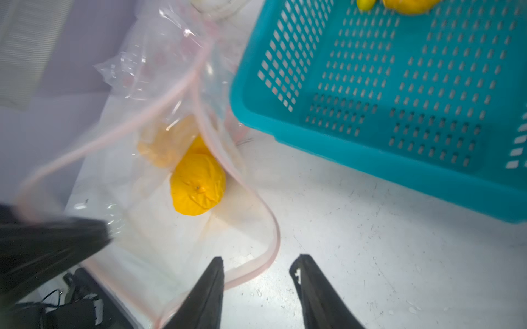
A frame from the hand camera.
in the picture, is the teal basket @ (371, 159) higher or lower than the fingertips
higher
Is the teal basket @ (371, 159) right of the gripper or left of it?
right
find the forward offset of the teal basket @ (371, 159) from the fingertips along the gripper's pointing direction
1.9 inches
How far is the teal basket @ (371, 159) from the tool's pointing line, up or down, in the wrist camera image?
1.4 inches up
